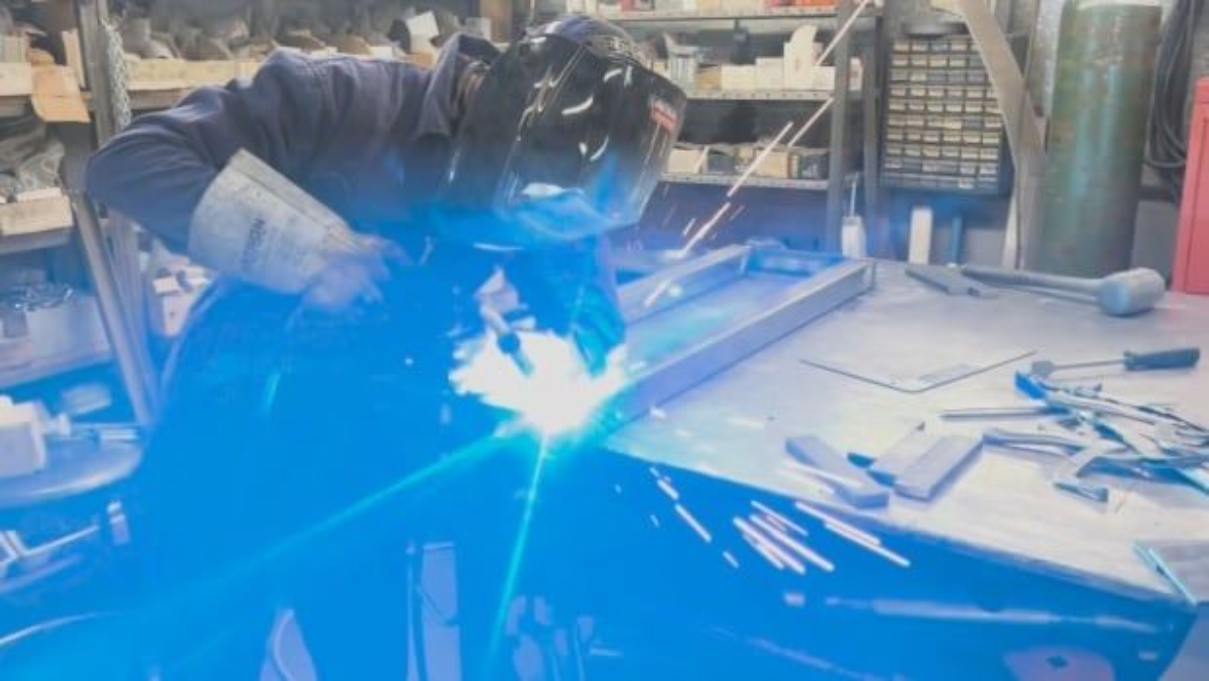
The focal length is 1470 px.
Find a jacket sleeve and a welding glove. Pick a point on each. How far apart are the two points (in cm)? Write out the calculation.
Jacket sleeve: at (209, 141), depth ≈ 206.0 cm
Welding glove: at (285, 239), depth ≈ 187.0 cm
Difference across the image ≈ 21.1 cm
Depth difference = 206.0 − 187.0 = 19.0 cm
Straight-line distance = √(difference across the image² + depth difference²) = √(21.1² + 19.0²) = 28.4 cm
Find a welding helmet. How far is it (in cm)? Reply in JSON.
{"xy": [560, 139], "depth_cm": 193.9}
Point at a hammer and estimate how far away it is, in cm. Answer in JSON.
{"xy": [1100, 289], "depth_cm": 233.1}
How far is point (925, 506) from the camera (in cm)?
166.1
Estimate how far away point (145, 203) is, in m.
1.982
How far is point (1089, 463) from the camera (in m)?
1.749
